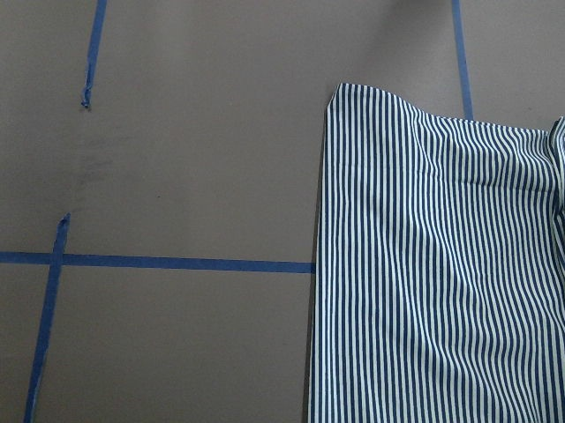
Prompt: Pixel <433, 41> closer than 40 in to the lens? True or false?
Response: true

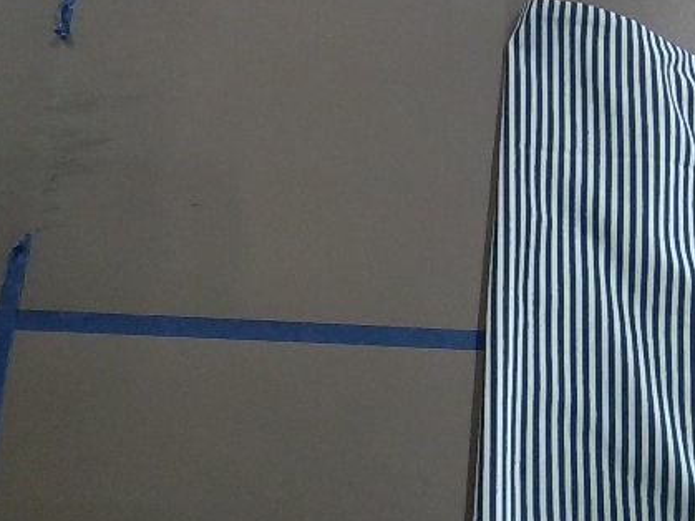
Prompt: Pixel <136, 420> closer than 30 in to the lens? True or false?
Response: true

